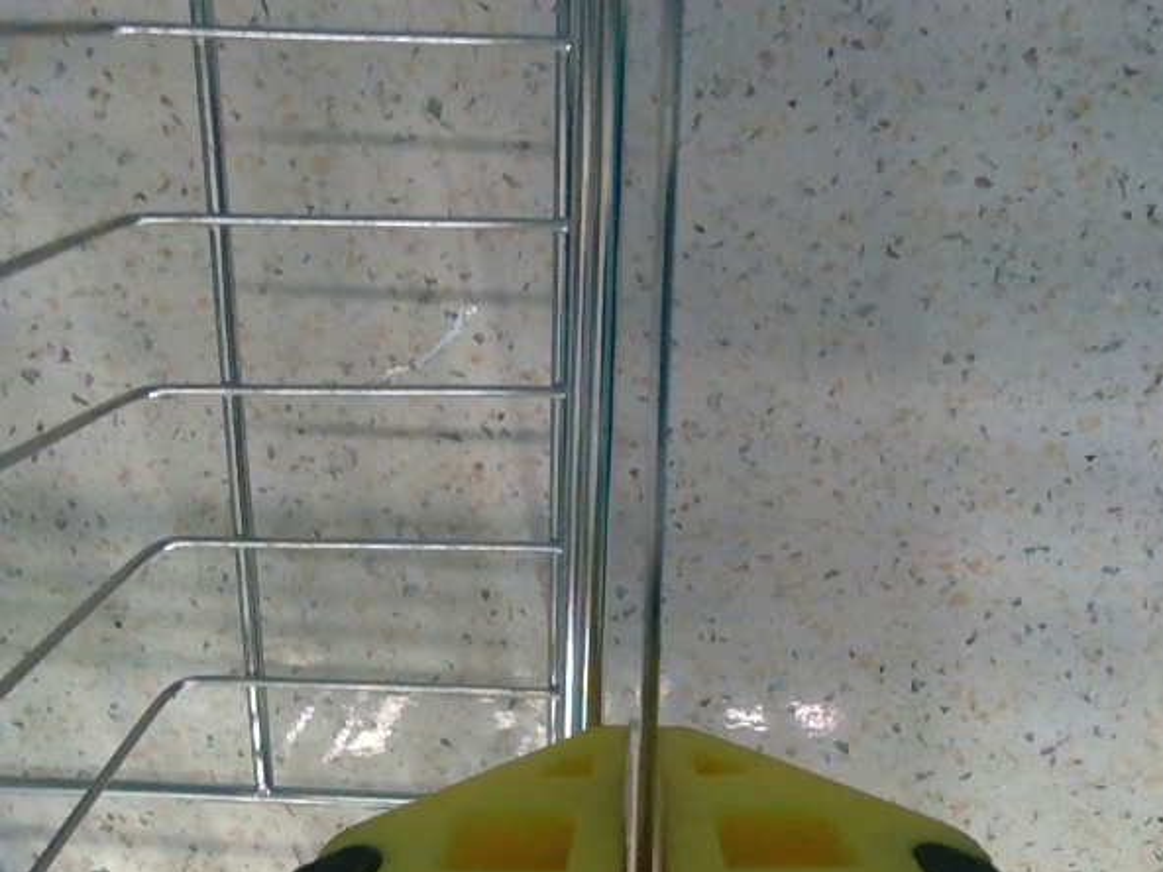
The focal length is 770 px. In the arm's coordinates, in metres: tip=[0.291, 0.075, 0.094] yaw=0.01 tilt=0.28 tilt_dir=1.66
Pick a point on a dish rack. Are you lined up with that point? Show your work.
Dish rack: at (582, 54)
Going straight down, the gripper lands at: (649, 563)
Gap right in the image ≈ -0.012 m
Gap up in the image ≈ 0.107 m
Image right, in the arm's axes = (cos(yaw), sin(yaw)) = (cos(0.01), sin(0.01)) = (1.000, 0.010)
Image up, in the arm's axes = (-sin(yaw), cos(yaw)) = (-0.010, 1.000)
Move = gap right × image right + gap up × image up = -0.012 × (1.000, 0.010) + 0.107 × (-0.010, 1.000) = (-0.013, 0.107) m
Target = tip + move = (0.291, 0.075) + (-0.013, 0.107) = (0.278, 0.182) m
Length of the move = √((-0.013)² + 0.107²) = 0.108 m
Lined up (within 0.02 m)? 0.108 ≥ 0.02, so no
